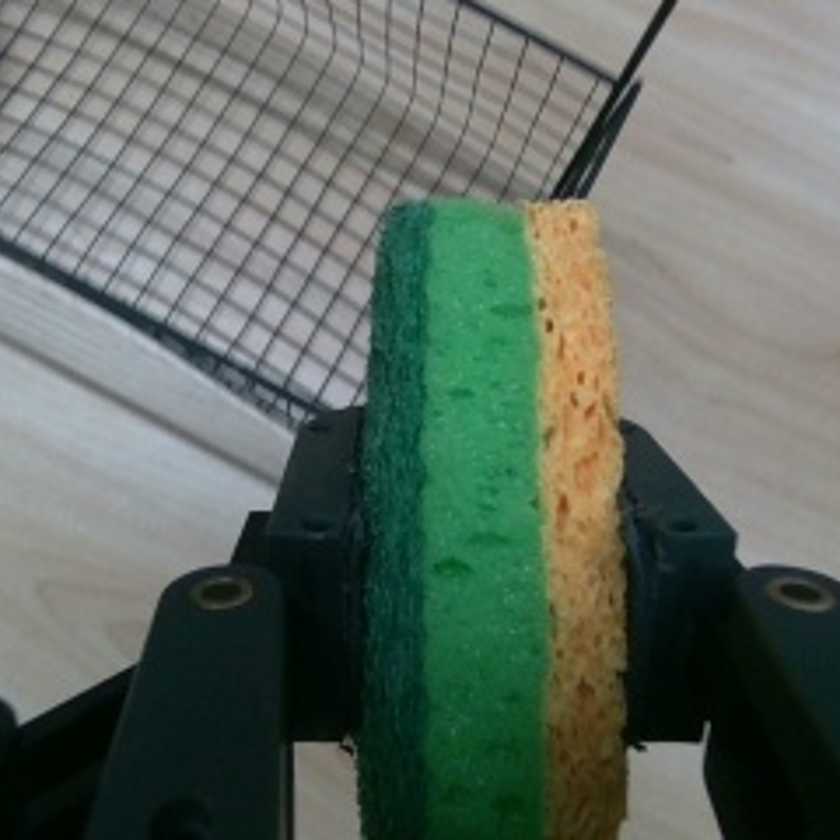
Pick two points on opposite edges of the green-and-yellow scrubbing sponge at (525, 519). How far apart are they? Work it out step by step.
Real span ≈ 2.5 cm
Opposite edges: (369, 519), (617, 519)
Span in pixels = 617 − 369 = 248 px
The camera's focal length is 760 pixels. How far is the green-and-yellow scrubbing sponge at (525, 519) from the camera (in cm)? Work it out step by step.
Distance from the camera = focal length × real span ÷ span in pixels = 760 × 2.5 ÷ 248 = 7.7 cm
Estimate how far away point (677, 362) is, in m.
0.302
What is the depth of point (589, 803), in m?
0.071
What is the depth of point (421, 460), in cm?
7.5
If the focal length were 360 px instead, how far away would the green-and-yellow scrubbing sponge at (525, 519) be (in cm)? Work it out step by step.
Distance from the camera = focal length × real span ÷ span in pixels = 360 × 2.5 ÷ 248 = 3.6 cm
